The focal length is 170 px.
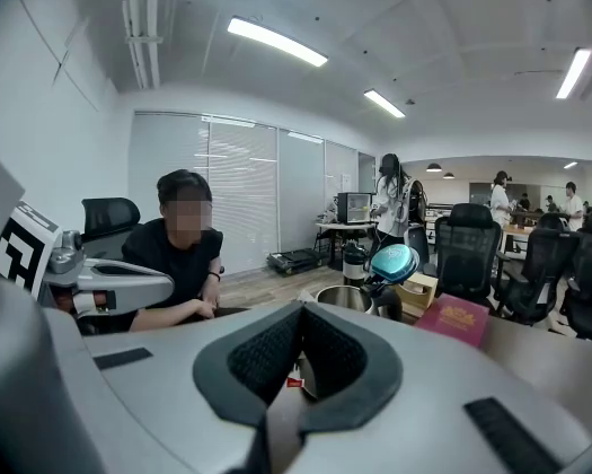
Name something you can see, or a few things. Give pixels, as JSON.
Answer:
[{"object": "small red tag", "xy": [294, 384]}]

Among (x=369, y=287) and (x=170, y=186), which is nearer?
(x=369, y=287)

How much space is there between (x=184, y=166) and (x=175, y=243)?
78.49 inches

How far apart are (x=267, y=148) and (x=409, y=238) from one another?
7.990 ft

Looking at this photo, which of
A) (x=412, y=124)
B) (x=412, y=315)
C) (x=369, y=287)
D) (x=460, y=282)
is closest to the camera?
(x=369, y=287)

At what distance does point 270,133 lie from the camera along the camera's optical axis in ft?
8.337

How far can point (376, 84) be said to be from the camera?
245.4 centimetres

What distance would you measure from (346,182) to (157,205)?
3.579 m

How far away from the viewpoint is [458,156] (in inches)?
99.37

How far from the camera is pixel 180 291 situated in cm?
64.8

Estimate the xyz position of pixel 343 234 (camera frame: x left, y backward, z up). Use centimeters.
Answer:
(-79.2, -278.9, 4.1)

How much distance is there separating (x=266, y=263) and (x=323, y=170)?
82.59 inches

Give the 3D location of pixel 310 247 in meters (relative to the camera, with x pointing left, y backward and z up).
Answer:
(-0.290, -3.401, -0.217)

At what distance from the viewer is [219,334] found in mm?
68

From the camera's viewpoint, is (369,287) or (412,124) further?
(412,124)

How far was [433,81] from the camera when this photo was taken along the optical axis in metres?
2.034

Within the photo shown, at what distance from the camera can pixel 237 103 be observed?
213.7 cm

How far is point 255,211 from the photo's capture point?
2.679m
